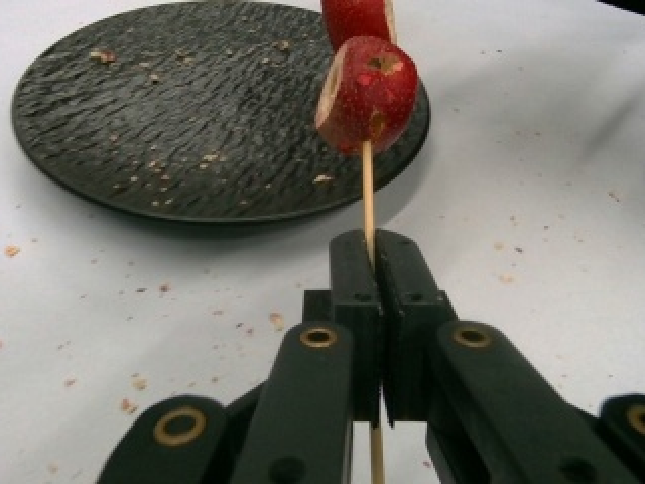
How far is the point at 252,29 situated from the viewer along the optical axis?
28.8cm

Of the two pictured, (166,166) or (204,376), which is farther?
(166,166)

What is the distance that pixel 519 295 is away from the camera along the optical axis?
0.184 m

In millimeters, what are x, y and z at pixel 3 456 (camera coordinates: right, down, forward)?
(-95, 64, 129)

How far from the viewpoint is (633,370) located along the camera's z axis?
0.165 metres

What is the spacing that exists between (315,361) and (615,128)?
29.8cm

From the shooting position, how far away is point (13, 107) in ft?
0.652

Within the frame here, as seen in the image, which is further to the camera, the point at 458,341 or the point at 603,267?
the point at 603,267

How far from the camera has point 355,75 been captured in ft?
0.310

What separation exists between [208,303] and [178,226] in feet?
0.141

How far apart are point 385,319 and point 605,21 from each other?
451mm

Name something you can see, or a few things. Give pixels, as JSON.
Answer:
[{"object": "skewer", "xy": [365, 190]}]

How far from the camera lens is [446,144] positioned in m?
0.251

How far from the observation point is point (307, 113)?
240 millimetres

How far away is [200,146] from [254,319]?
0.314 ft

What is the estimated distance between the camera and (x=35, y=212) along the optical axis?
0.624ft

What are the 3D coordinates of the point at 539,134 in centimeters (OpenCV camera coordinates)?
(13.2, -6.6, 26.5)

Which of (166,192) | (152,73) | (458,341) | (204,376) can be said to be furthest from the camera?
(152,73)
